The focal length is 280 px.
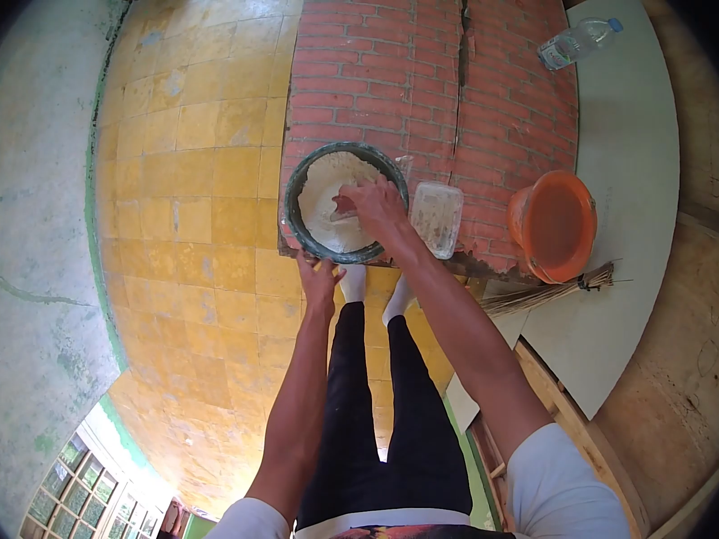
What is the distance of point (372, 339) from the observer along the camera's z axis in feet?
4.003

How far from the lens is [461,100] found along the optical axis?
54.8 centimetres

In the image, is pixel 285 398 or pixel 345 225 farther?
pixel 345 225

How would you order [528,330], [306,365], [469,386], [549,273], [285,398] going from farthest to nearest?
[528,330] > [549,273] > [306,365] > [285,398] > [469,386]

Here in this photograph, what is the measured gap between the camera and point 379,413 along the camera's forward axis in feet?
4.397

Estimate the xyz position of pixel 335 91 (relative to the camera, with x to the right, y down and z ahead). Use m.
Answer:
(-0.050, -0.409, 0.537)

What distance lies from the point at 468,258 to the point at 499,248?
98mm

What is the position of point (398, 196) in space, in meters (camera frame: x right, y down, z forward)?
(0.067, -0.125, 0.461)

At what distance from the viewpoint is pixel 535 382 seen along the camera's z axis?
0.720m

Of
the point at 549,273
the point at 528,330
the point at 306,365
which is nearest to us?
the point at 306,365

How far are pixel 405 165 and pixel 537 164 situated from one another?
37.6 centimetres

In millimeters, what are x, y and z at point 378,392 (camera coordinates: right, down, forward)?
(104, 625, 1314)

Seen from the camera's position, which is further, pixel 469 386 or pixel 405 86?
pixel 405 86

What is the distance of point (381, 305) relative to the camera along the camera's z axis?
1.137 meters

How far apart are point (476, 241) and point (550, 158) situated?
0.339 m

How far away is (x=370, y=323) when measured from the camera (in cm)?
118.7

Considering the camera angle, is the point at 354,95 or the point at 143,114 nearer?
the point at 354,95

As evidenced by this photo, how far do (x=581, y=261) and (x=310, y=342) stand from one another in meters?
0.675

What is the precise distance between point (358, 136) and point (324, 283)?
0.345m

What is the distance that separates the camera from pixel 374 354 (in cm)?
126.3

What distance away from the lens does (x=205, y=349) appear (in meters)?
1.201

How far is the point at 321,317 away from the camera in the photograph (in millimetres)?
463

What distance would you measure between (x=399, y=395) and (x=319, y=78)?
2.779 feet
